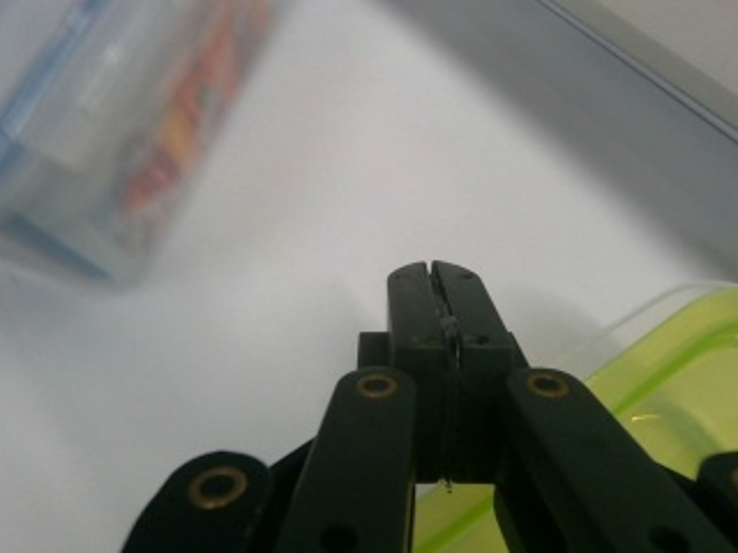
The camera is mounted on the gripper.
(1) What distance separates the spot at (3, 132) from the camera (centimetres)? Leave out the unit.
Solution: 9.8
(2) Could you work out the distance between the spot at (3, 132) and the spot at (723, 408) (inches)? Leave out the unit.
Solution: 6.4
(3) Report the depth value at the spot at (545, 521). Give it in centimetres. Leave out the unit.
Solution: 5.9
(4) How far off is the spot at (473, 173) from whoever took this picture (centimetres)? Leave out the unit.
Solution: 16.4
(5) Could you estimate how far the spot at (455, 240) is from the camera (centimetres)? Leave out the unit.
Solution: 15.6
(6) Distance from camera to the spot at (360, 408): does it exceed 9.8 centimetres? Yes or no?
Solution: no
